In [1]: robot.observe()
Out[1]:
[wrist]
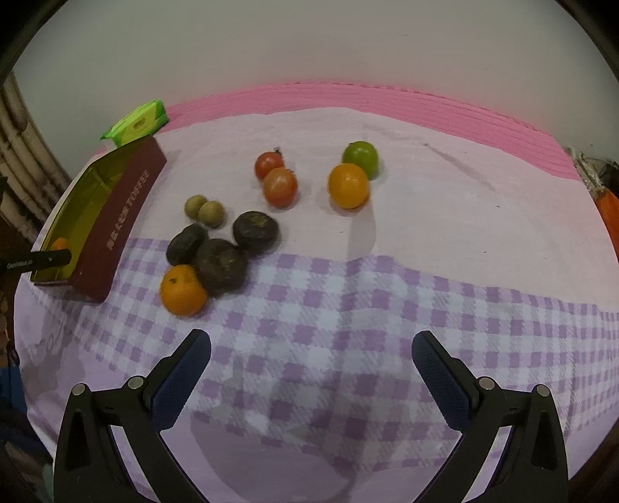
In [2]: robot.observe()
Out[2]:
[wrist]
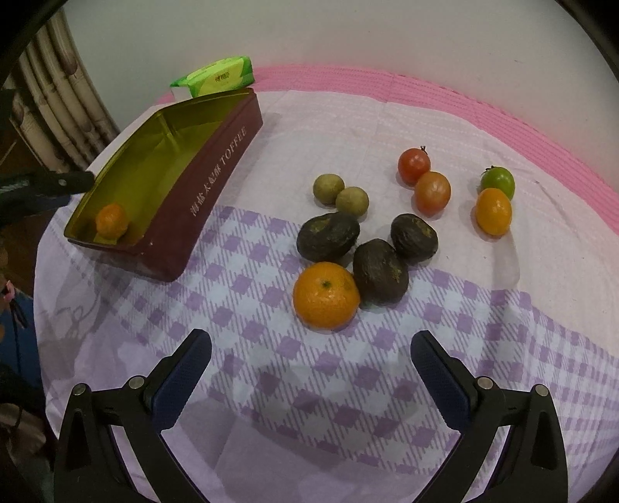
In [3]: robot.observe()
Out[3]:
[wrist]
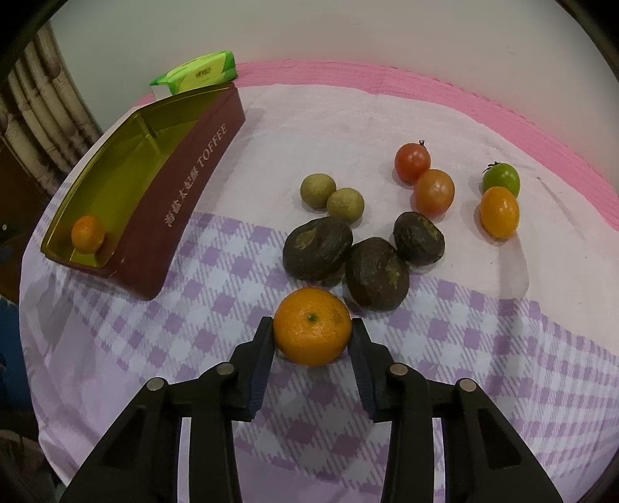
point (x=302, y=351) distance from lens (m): 0.102
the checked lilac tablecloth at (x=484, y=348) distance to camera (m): 0.113
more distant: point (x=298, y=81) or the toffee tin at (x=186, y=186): point (x=298, y=81)
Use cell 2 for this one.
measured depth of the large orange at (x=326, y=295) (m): 0.124
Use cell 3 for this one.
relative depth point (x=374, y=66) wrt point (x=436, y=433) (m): 0.206
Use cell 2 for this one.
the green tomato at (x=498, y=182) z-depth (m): 0.152
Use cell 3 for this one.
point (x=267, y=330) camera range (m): 0.105
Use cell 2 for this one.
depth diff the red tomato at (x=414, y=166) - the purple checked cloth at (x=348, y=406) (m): 0.053
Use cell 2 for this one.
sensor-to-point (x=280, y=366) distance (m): 0.134
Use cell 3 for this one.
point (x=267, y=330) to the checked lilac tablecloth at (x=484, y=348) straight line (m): 0.131
